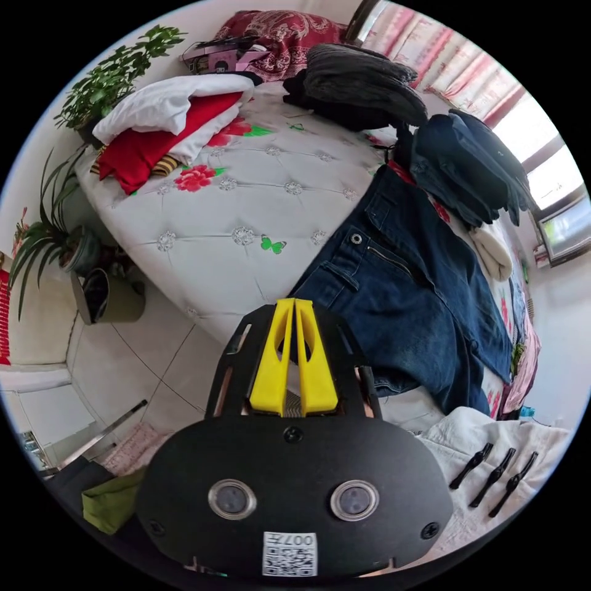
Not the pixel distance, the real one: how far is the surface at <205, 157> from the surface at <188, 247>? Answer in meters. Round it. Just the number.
0.23
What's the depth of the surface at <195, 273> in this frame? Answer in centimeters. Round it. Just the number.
22
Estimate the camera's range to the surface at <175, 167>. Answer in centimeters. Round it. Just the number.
24
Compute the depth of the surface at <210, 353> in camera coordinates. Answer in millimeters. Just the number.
989
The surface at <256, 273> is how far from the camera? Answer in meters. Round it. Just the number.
0.24
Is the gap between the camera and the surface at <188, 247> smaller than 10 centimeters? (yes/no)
No.
